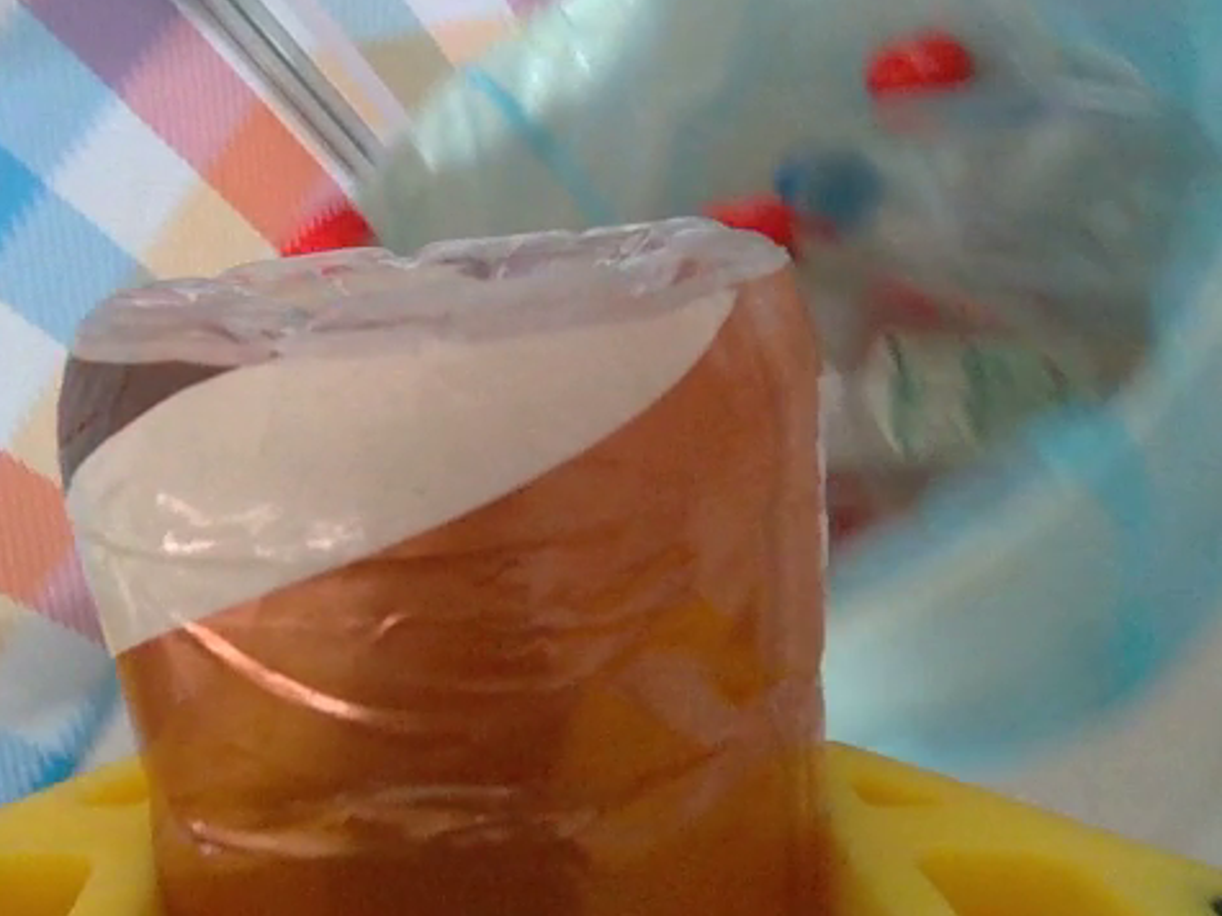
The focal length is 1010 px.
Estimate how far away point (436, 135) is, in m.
0.358
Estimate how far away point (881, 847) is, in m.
0.069
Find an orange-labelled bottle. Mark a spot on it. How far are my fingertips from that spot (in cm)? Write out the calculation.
Where the fingertips would meet: pixel (510, 796), depth ≈ 9.3 cm
Orange-labelled bottle: pixel (459, 618), depth ≈ 5.8 cm
Ahead = object depth - fingertip depth = 5.8 - 9.3 = -3.5 cm
Right of the fingertips ≈ -0.4 cm
Down from the fingertips ≈ -2.3 cm
Distance = √(ahead² + right² + down²) = √((-3.5)² + (-0.4)² + (-2.3)²) = 4.2 cm
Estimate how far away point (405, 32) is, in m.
0.736
